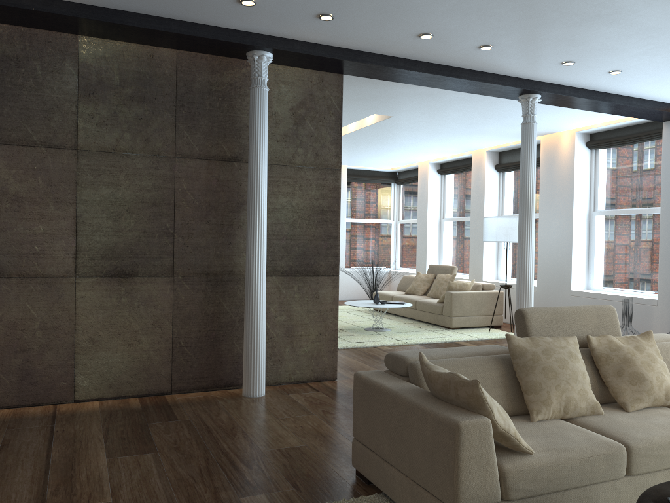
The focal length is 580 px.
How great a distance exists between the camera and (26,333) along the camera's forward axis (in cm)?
446

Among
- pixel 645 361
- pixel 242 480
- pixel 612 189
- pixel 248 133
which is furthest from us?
pixel 612 189

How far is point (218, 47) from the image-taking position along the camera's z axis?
4.76 m

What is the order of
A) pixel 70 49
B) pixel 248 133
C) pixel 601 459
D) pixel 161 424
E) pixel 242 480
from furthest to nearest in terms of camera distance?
pixel 248 133
pixel 70 49
pixel 161 424
pixel 242 480
pixel 601 459

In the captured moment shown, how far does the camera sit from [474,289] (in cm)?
926

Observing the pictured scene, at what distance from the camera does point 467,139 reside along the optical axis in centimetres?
926

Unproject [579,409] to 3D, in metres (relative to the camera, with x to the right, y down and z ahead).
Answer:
(1.33, 0.86, 3.16)

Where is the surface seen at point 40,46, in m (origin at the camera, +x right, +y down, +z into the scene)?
(-2.26, -1.57, 4.45)

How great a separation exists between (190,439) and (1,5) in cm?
321

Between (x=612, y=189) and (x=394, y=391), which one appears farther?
(x=612, y=189)

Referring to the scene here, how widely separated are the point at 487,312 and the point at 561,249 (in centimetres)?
145

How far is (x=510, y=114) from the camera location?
7.47 meters

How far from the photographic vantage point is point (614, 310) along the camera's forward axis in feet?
12.4

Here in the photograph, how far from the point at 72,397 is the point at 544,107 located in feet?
19.6

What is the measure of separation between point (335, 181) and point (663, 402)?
10.6ft

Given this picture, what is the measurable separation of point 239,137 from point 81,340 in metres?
2.13

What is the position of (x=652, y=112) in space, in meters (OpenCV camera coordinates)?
(3.68, -1.61, 6.73)

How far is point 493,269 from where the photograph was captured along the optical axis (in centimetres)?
1051

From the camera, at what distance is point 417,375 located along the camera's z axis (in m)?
3.05

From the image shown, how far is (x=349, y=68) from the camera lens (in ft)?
17.3

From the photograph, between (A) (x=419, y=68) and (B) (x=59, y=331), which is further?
(A) (x=419, y=68)

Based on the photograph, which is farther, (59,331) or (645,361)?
(59,331)

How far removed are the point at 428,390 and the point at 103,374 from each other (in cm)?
291
